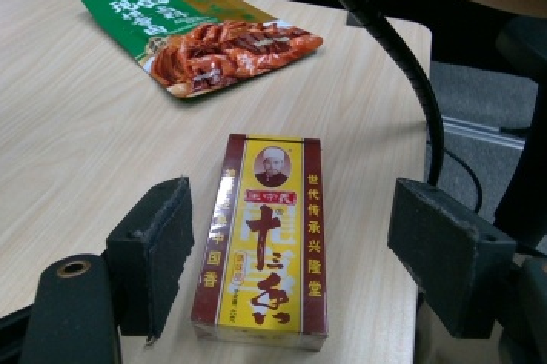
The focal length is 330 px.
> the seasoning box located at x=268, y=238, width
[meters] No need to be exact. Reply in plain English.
Somewhere near 0.06 m.
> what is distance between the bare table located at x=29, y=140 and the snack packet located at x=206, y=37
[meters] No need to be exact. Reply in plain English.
Somewhere around 0.18 m.
